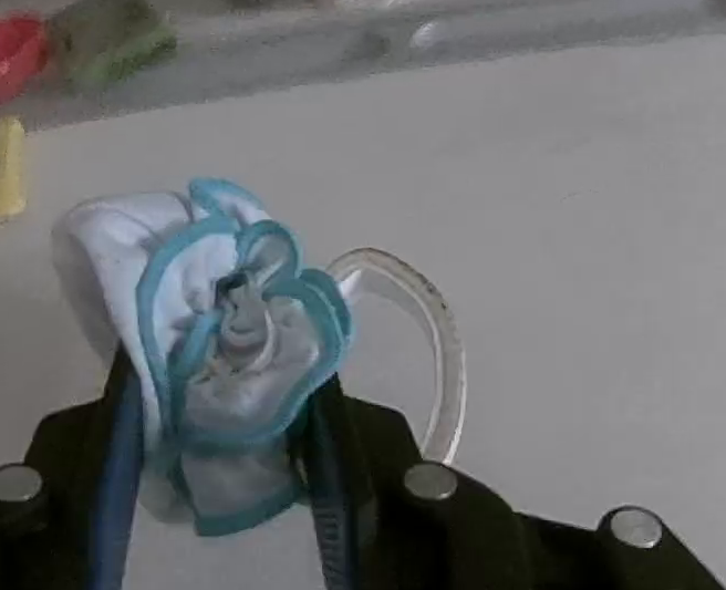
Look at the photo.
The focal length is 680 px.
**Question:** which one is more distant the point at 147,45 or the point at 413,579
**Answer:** point at 147,45

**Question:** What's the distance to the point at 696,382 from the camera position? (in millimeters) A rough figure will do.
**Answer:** 183

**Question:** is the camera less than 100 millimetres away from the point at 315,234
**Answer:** No.

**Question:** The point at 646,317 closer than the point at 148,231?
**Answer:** No.

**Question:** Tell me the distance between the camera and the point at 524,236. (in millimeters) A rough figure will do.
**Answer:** 229

